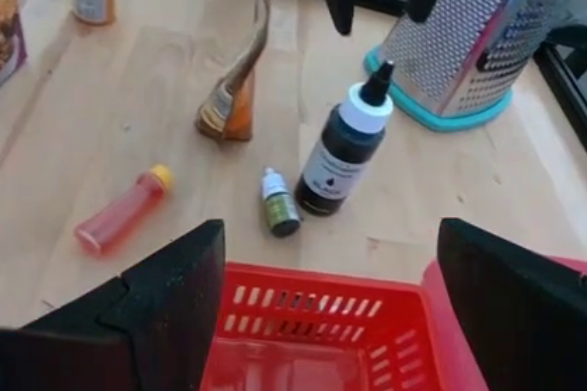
<question>Nudging the grater so it sits further from the image's vertical centre line means moving it which way, left or right?</question>
<answer>right</answer>
<question>Suppose the left side of the image were blacked out. Would the grater be hidden?</question>
<answer>no</answer>
